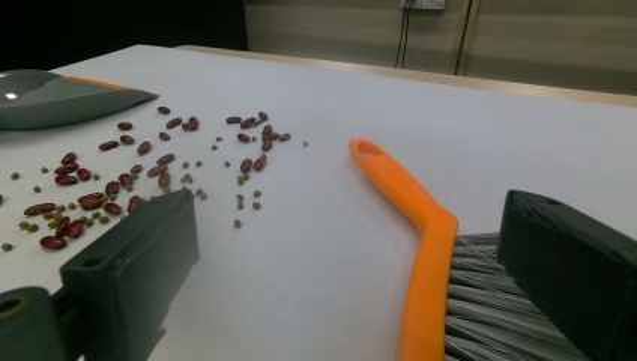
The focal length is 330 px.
How far from point (442,235) is point (260,72)? Give it in centimeters. Number only.
Answer: 35.0
depth of point (260,72)
Give it in centimeters. Number only.
Answer: 43.8
Please compare point (287,221) and point (15,167) and say which is nearer to the camera.
Answer: point (287,221)
Less than 10 cm from the camera: is that where point (571,301) is? Yes or no?
Answer: yes
